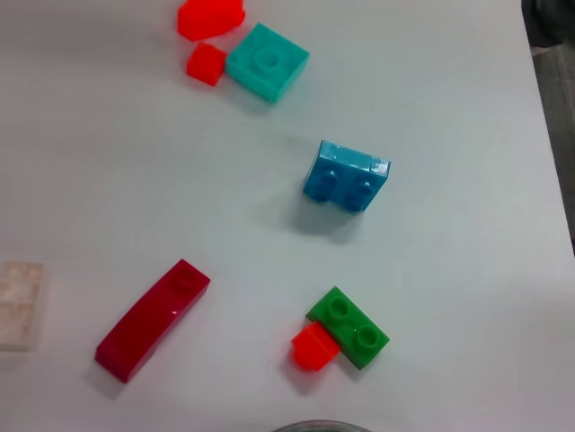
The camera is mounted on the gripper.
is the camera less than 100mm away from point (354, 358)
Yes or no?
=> No.
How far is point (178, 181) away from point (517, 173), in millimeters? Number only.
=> 173
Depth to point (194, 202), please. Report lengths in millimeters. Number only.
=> 243
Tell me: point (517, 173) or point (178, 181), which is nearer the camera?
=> point (178, 181)
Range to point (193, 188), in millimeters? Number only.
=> 246
